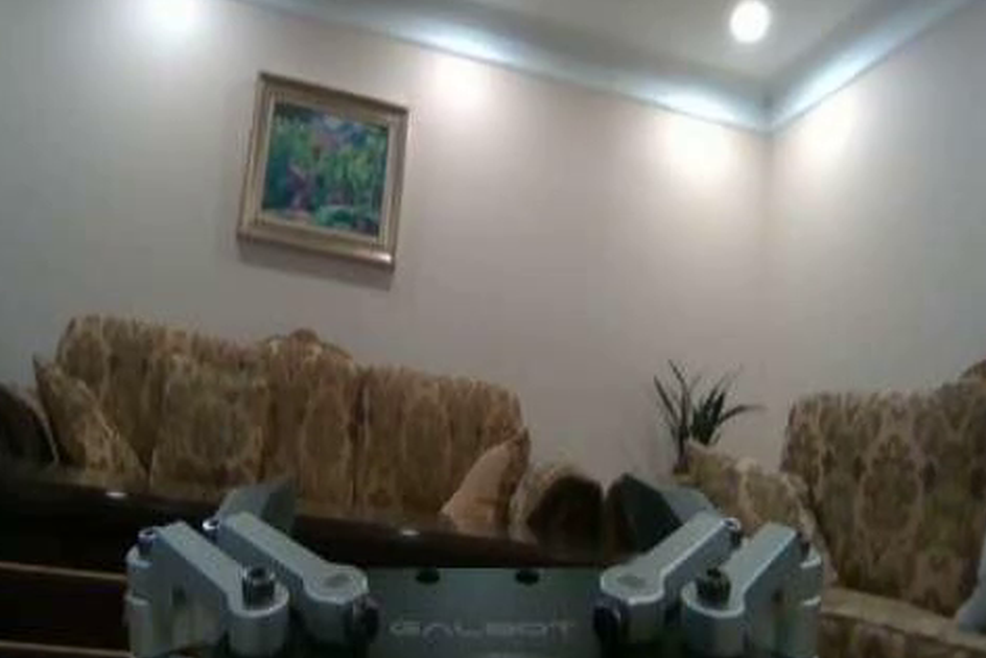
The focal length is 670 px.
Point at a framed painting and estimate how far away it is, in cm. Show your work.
Location: (322, 168)
Endpoints: (247, 155), (401, 185)
Span in pixels = √((401 − 247)² + (185 − 155)²) = 157 px
True span ≈ 76.7 cm
Depth = focal length × true span / span in pixels = 670 × 76.7 / 157 = 327.3 cm
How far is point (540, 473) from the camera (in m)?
2.47
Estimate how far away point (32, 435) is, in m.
2.12
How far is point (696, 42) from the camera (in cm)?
371.0
